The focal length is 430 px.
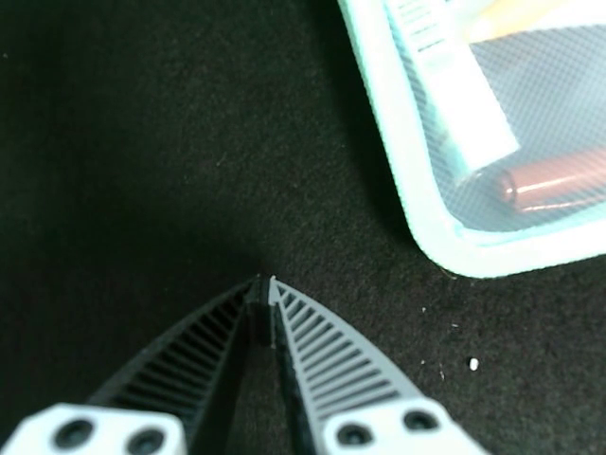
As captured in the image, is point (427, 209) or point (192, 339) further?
point (427, 209)

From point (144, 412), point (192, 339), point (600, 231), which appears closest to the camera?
point (144, 412)

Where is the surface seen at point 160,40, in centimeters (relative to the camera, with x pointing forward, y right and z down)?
(14.3, -4.4, -6.0)

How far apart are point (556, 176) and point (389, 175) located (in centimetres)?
5.1

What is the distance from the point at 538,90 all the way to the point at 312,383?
0.12m

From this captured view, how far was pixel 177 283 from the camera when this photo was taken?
0.14 metres

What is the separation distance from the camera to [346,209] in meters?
0.14

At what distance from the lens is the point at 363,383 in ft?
0.29

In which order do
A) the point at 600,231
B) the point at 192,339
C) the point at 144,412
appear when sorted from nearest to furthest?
the point at 144,412 < the point at 192,339 < the point at 600,231

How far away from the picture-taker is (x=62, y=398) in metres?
0.14

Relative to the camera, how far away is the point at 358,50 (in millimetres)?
135

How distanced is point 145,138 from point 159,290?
5.0cm

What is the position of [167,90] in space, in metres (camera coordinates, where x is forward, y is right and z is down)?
(0.142, -0.041, -0.043)

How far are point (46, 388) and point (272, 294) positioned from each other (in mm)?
86

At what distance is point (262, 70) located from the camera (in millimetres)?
142

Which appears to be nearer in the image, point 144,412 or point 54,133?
point 144,412

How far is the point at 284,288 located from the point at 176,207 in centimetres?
4.8

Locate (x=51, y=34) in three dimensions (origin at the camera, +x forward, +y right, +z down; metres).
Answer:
(0.144, -0.081, -0.063)

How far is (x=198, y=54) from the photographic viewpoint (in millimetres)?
142

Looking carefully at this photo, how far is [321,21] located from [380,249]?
0.08 meters

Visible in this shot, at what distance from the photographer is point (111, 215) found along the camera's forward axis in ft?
0.47

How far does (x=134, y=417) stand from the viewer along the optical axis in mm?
74

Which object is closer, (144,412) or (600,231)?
(144,412)
